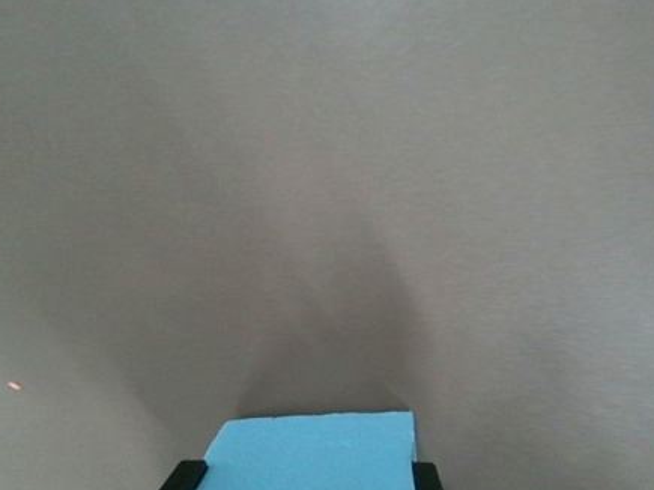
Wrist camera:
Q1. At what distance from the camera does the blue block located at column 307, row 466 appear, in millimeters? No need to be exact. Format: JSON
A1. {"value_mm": 148}

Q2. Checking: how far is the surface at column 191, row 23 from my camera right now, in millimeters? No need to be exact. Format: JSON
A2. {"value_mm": 173}

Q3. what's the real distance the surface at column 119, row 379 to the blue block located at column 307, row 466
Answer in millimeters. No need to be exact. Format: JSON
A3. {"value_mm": 76}

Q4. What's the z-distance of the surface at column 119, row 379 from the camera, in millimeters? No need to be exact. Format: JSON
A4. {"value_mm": 189}

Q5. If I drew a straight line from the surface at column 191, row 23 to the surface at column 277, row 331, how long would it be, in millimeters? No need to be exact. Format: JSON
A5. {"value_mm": 94}

